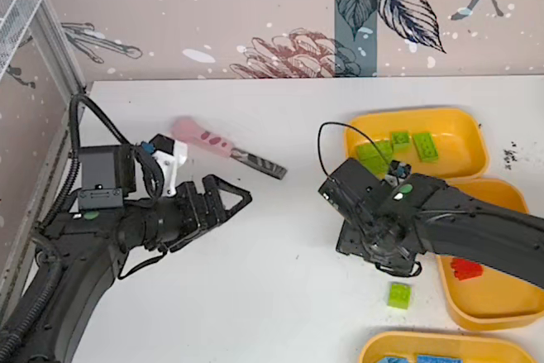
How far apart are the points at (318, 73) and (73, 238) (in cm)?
75.7
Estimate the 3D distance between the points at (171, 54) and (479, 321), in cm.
80.1
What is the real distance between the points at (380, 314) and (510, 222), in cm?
40.3
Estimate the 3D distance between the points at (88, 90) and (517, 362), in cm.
98.1
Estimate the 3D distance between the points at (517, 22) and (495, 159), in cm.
29.0
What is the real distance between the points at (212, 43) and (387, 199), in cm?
68.1
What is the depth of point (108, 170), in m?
0.687
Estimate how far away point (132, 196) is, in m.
0.736
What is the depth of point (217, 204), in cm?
76.3
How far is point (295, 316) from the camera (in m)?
0.921
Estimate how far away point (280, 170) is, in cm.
111.1
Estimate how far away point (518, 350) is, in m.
0.823
